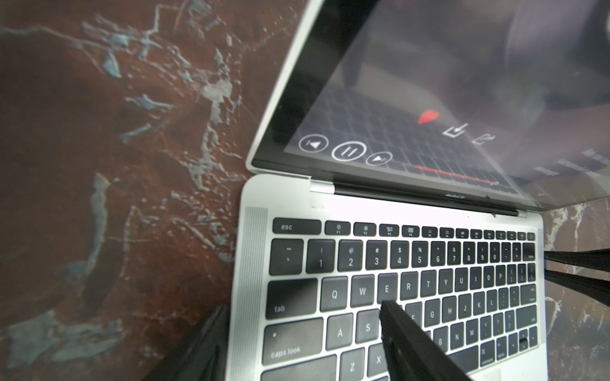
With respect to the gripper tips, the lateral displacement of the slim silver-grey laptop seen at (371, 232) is 1.6 inches right.
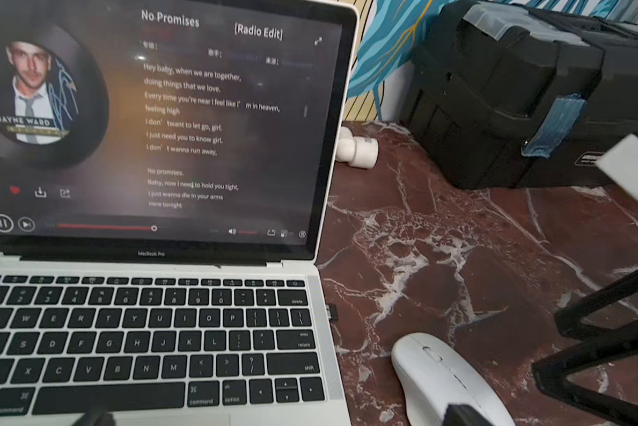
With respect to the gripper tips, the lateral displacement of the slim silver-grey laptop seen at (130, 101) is 4.2 inches left.
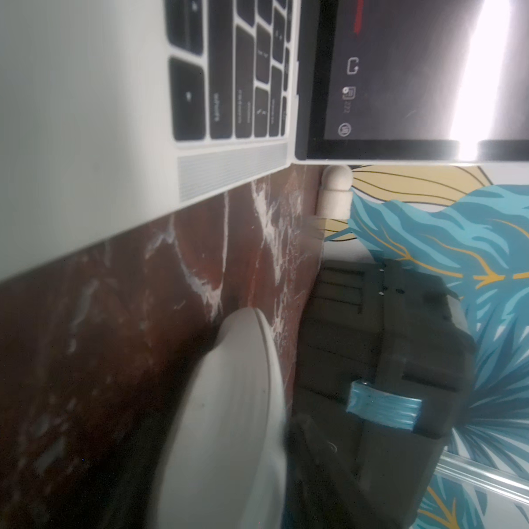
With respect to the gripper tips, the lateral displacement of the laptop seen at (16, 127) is 1.1 inches left.
